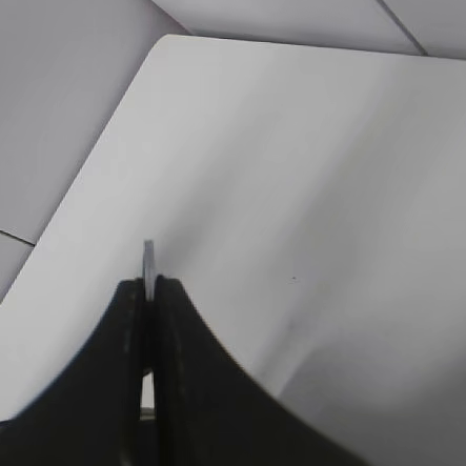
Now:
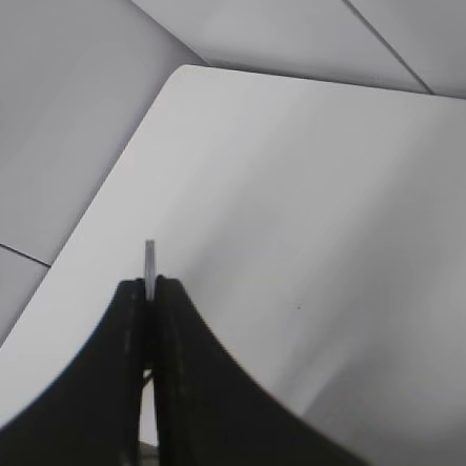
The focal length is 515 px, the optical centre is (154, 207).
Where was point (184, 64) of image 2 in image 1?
[167, 34]
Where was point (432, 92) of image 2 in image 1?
[427, 53]
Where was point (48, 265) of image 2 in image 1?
[32, 244]
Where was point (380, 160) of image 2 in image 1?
[374, 126]
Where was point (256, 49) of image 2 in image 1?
[242, 16]
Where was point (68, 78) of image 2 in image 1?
[47, 50]
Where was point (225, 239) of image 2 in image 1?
[214, 212]
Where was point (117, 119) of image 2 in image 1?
[99, 93]
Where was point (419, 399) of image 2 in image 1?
[419, 368]
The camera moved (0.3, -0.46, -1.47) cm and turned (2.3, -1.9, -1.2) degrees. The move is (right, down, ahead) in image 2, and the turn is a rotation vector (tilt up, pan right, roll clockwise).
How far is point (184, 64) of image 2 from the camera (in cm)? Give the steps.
Same point in image 1: (167, 34)
Lens distortion: small
Without the rotation = (167, 34) rotated by (-2.3, 1.9, 1.2) degrees = (187, 57)
Parallax in y = 57 − 64 = -7 px, too small to triangulate
Estimated depth ≈ 72.0 cm
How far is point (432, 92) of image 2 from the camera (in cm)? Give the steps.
Same point in image 1: (427, 53)
Lens distortion: small
Without the rotation = (427, 53) rotated by (-2.3, 1.9, 1.2) degrees = (449, 79)
Parallax in x = 449 − 432 = 17 px
Pixels from centre = 449 − 154 = 295 px
Depth = (focal length × move right − pixels from centre × move ahead) / parallax = (515 × 0.3 − 295 × (-1.47)) / 17 = (154.5 − (-433.65)) / 17 = 588.15 / 17 = 34.6 cm
